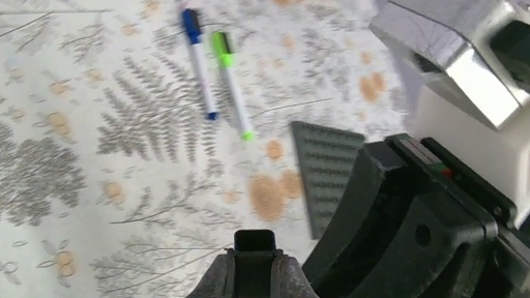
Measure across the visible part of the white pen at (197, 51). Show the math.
Actual size ≈ 10.4 cm
Edge pixels: (188, 8), (213, 119)
Size in pixels = √((213 - 188)² + (119 - 8)²) = 114 px
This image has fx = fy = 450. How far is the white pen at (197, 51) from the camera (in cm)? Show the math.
Distance from the camera = focal length · actual size / size in pixels = 450 · 10.4 / 114 = 41.1 cm
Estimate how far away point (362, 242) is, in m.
0.171
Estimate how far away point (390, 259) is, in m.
0.151
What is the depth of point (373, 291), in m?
0.155
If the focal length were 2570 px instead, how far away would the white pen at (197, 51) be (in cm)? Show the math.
Distance from the camera = focal length · actual size / size in pixels = 2570 · 10.4 / 114 = 234.5 cm
